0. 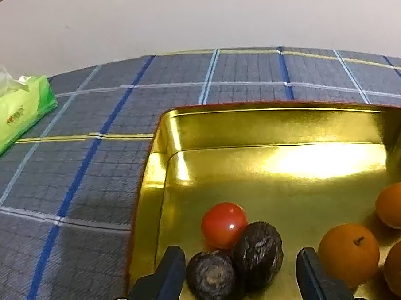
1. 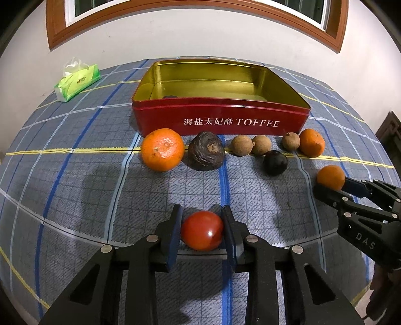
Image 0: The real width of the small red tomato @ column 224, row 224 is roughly 0.03 metres.
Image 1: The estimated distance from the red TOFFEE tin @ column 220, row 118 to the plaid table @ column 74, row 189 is 0.19 metres.
